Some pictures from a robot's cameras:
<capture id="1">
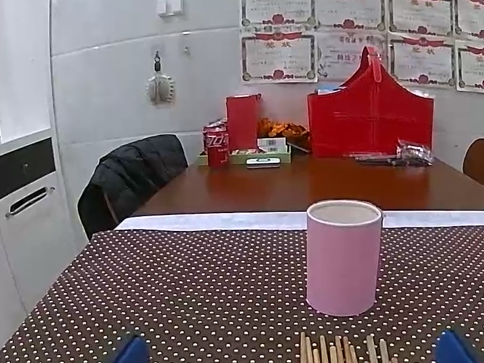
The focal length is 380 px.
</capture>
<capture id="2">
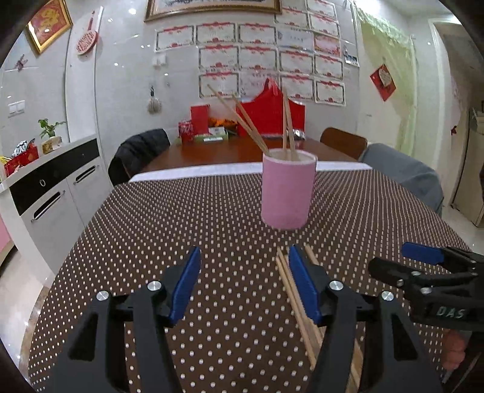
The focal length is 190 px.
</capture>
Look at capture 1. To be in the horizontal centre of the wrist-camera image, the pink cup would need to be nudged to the left.
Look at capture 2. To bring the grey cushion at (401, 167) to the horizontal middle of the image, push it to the left.
